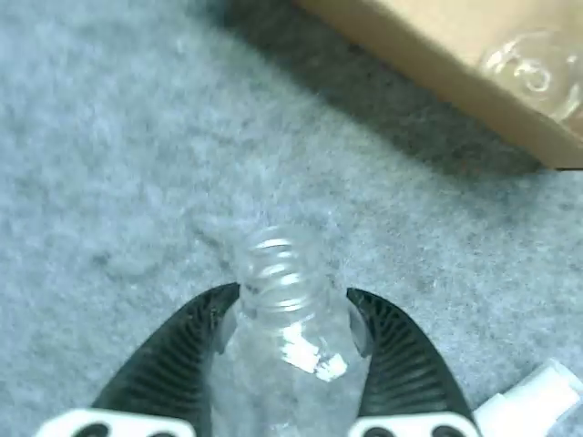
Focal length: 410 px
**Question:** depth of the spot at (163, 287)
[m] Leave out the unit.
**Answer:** 0.160

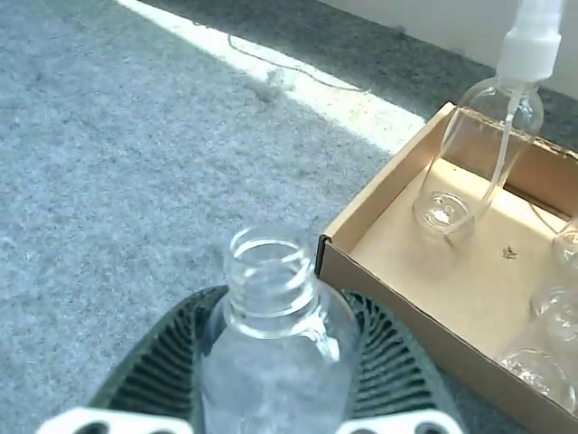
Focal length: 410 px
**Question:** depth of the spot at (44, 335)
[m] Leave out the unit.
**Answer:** 0.209

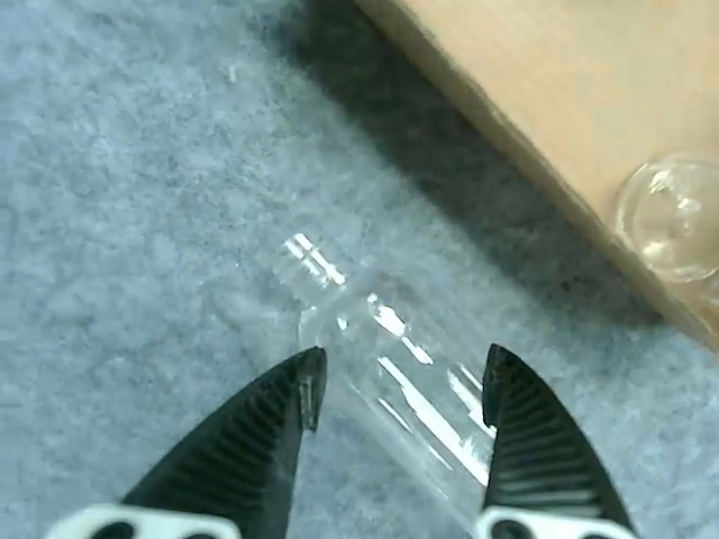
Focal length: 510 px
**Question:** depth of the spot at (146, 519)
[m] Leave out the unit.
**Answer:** 0.072

